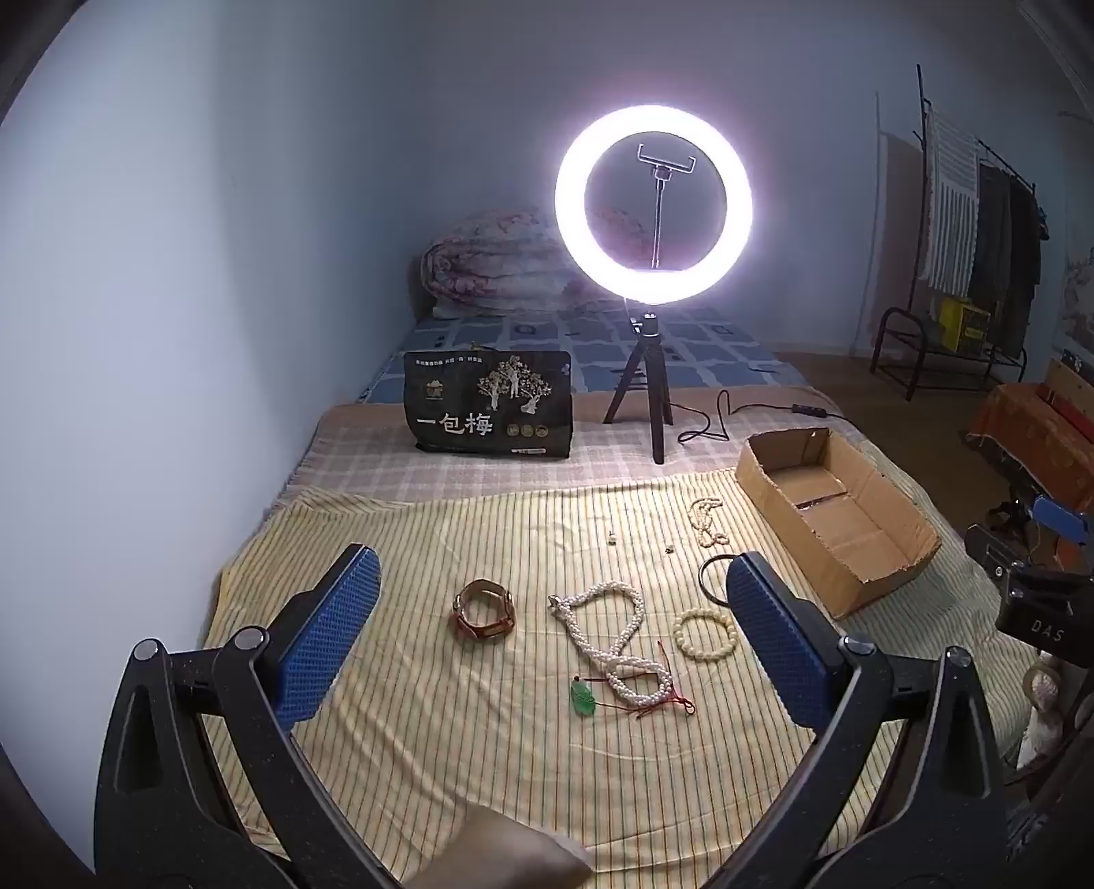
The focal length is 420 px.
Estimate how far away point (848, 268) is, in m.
1.683
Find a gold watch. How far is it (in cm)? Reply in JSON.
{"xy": [485, 611], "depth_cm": 37.3}
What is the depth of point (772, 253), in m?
1.681
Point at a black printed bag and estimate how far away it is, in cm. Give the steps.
Pixel: (486, 404)
Edge pixels: (486, 454), (489, 348)
Apparent size = sqrt((489 - 486)**2 + (454 - 348)**2) = 106 px
Physical size ~ 14.7 cm
Depth = focal length * physical size / apparent size = 420 * 14.7 / 106 = 58.2 cm
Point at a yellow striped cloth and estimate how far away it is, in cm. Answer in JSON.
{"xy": [424, 725], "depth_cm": 26.7}
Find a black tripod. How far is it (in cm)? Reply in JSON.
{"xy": [651, 358], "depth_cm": 56.5}
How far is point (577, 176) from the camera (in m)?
0.418
